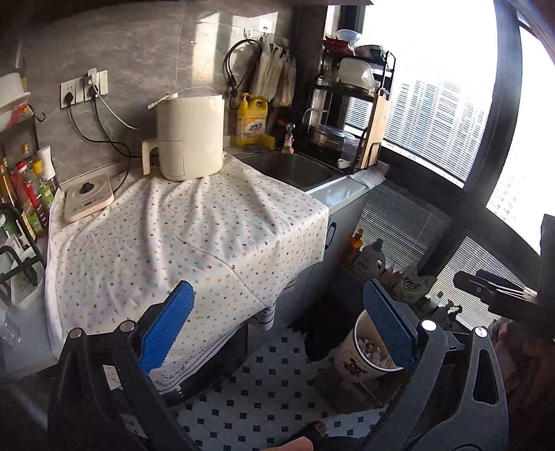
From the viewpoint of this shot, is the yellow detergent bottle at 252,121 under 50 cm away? No.
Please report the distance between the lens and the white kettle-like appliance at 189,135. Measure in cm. 52.4 cm.
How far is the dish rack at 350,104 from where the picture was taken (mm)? 947 mm.
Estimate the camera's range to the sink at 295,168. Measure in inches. 37.0 in.
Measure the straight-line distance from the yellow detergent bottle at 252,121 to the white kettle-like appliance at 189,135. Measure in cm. 40.8 cm.
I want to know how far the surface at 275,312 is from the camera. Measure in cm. 81.4 cm.
